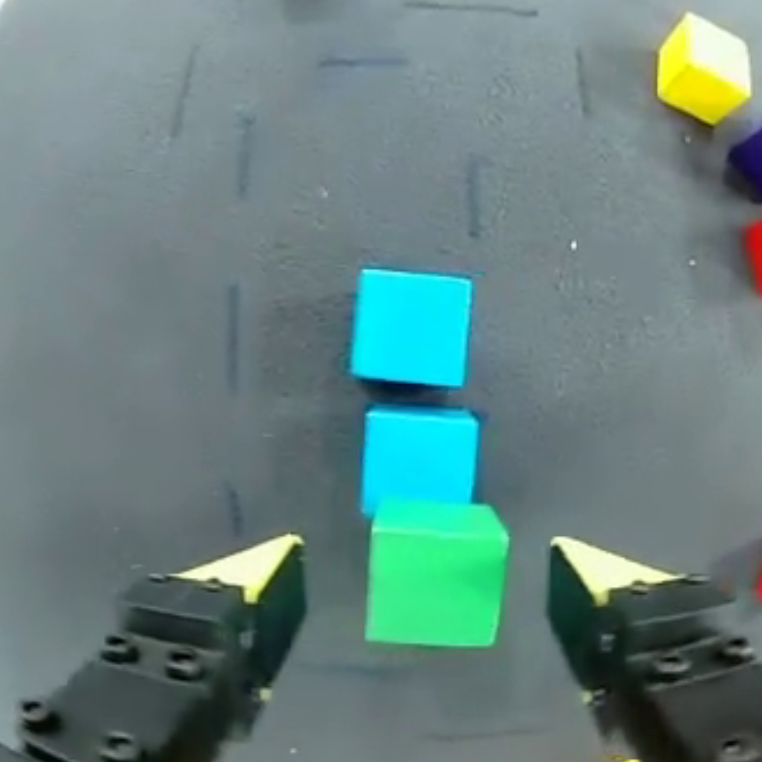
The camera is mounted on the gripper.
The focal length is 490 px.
Q: As the camera sees it, how much left or right, up or down, and forward or back does the blue cube at (410, 314) need to travel to get to the green cube at (435, 554)?
A: Right by 0.6 cm, down by 5.6 cm, back by 3.0 cm.
Q: Is the blue cube at (410, 314) narrow enough to fit in the gripper, which opens to 6 cm? Return a boolean.
A: True
Q: The yellow cube at (705, 77) stays where it is. Does the blue cube at (410, 314) need to move up or down in the image to get there?
A: Up.
Q: For the green cube at (435, 554) to end up at the yellow cube at (705, 77), does it shift right or left?
A: Right.
